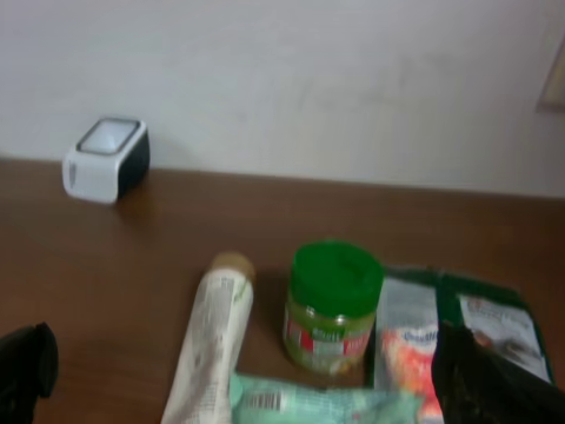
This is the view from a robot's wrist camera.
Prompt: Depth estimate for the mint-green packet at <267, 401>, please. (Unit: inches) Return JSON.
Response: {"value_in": 10}

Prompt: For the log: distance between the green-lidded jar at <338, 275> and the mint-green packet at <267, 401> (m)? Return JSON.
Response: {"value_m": 0.10}

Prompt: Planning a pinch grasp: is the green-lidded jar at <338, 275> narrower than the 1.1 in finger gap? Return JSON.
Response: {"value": false}

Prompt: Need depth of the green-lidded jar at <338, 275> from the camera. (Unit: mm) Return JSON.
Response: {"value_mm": 269}

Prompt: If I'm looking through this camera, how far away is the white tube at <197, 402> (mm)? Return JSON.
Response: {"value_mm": 234}

